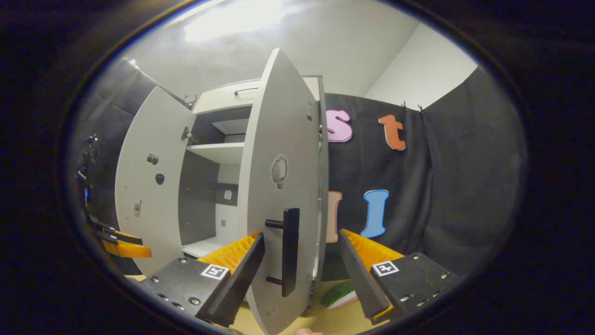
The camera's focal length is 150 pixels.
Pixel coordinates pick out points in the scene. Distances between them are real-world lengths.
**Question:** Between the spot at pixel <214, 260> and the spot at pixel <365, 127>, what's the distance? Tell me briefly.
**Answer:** About 36.4 inches apart.

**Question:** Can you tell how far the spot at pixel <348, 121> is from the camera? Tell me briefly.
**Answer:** It's roughly 31.6 inches from the lens.

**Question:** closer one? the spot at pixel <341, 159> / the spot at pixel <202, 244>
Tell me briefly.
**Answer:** That's the spot at pixel <202, 244>.

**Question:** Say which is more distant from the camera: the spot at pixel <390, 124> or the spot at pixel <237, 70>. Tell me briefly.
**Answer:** Farther: the spot at pixel <237, 70>

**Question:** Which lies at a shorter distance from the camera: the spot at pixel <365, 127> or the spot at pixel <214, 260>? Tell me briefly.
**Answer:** That would be the spot at pixel <214, 260>.

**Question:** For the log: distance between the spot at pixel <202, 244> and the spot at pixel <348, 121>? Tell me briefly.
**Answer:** approx 41.0 inches

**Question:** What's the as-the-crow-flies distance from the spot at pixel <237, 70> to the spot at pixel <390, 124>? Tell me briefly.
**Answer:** I'd say 76.4 inches.

